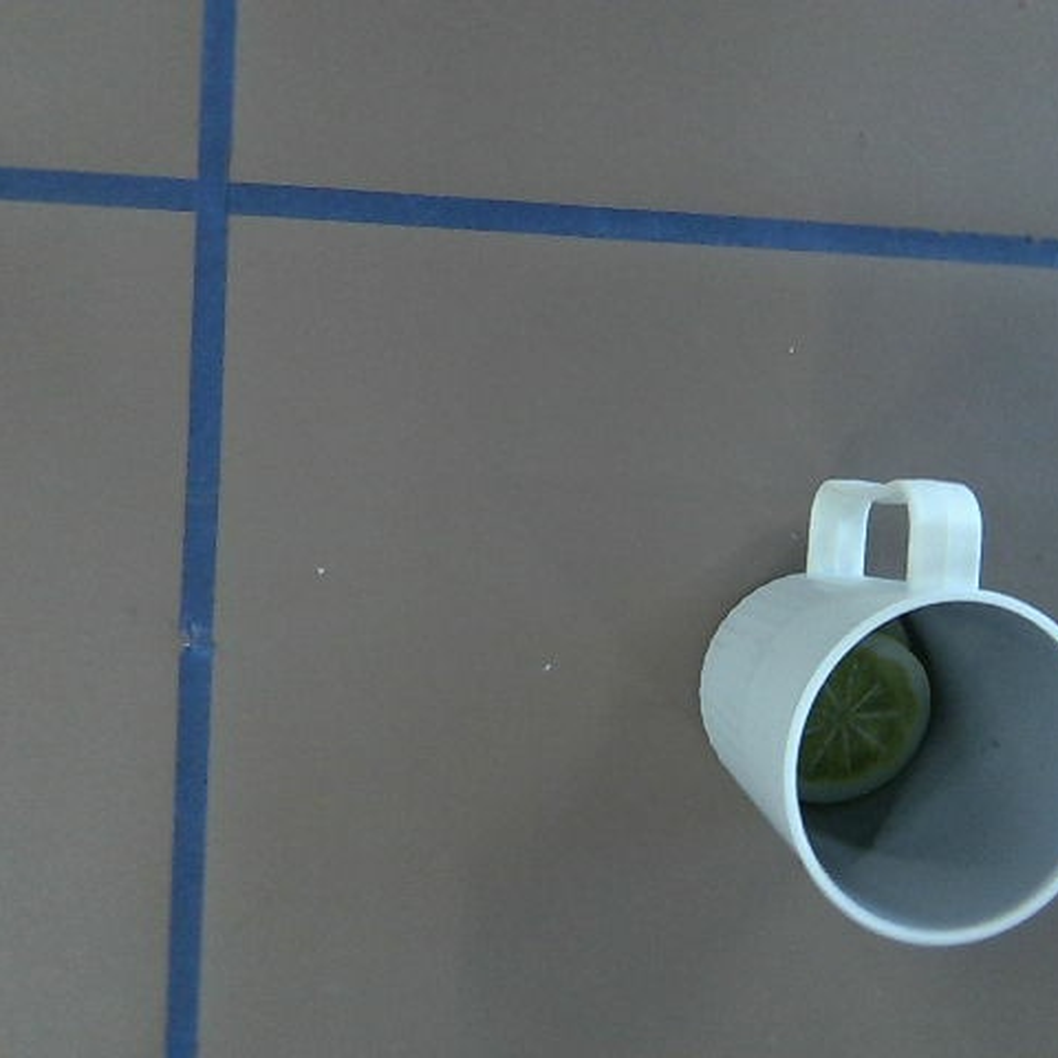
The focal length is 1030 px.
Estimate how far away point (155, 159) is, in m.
0.31
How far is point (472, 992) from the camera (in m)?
0.33
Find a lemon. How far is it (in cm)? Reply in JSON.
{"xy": [865, 726], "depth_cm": 32.5}
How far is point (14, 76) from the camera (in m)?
0.30
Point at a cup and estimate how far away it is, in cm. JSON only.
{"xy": [1017, 704], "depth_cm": 28.7}
